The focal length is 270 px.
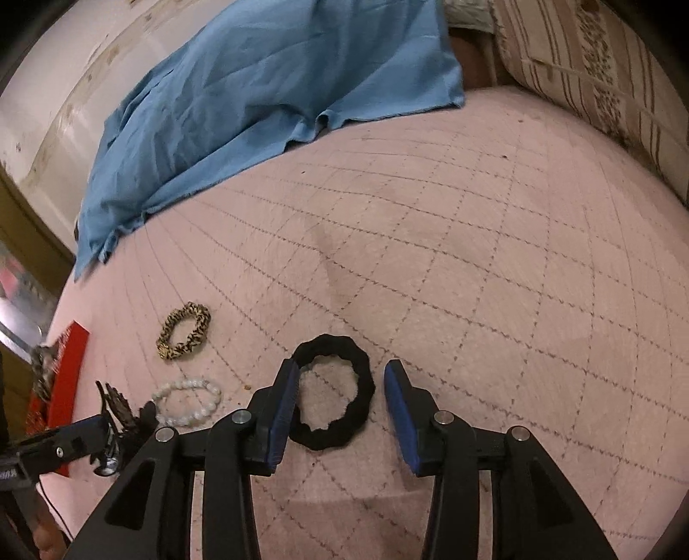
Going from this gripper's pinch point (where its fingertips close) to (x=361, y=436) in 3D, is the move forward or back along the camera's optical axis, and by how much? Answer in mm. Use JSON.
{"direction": "back", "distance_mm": 19}

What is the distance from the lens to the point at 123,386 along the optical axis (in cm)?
18.4

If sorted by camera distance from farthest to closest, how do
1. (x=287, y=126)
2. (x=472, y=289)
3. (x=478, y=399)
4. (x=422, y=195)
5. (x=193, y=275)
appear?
(x=287, y=126)
(x=193, y=275)
(x=422, y=195)
(x=472, y=289)
(x=478, y=399)

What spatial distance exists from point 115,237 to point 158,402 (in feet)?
1.711

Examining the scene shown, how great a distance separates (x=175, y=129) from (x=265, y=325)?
17.17 inches

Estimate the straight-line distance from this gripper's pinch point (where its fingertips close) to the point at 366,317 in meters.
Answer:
0.033

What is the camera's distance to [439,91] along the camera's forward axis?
28.7cm

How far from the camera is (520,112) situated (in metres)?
0.237

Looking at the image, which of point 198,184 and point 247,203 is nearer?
point 247,203

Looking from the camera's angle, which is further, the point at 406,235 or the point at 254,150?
the point at 254,150

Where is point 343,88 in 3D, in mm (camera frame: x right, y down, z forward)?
(5, -344, 337)

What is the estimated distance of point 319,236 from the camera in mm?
201

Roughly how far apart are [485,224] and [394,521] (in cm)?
17.8

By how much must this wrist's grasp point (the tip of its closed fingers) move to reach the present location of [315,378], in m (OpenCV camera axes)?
(-0.014, 0.007, 0.007)

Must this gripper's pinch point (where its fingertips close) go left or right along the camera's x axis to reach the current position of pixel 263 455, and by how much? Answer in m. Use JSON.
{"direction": "left", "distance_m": 0.023}

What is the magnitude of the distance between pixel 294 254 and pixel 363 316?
8.2 centimetres

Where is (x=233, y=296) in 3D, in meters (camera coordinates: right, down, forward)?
(-0.084, 0.000, 0.197)

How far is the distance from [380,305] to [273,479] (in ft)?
0.367

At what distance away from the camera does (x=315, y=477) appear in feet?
0.342

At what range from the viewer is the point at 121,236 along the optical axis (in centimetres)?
45.7

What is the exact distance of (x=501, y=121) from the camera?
0.230m

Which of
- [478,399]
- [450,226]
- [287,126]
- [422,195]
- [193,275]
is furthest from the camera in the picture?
[287,126]

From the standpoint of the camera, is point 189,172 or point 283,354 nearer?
point 283,354

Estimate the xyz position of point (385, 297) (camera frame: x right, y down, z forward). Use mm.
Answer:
(26, 0, 150)

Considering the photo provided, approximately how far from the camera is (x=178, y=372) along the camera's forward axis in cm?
17.1

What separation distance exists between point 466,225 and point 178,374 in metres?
0.235

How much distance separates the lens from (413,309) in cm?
14.0
